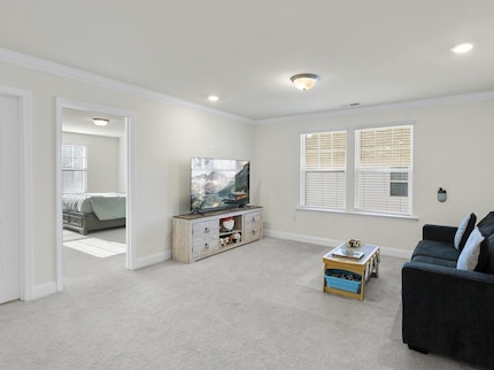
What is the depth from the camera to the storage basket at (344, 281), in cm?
323.8
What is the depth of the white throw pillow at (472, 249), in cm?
221.7
